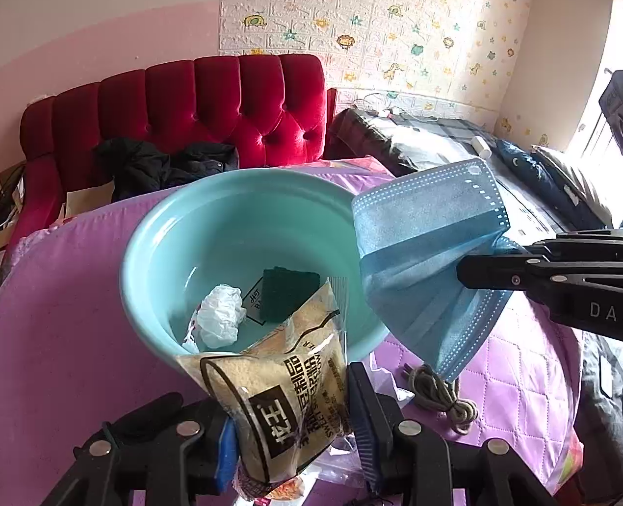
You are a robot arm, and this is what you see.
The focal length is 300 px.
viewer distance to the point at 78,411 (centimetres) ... 21
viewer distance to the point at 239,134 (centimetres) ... 109
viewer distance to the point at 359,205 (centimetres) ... 16
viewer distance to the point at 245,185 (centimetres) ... 36
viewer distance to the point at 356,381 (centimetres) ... 10
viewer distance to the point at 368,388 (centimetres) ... 9
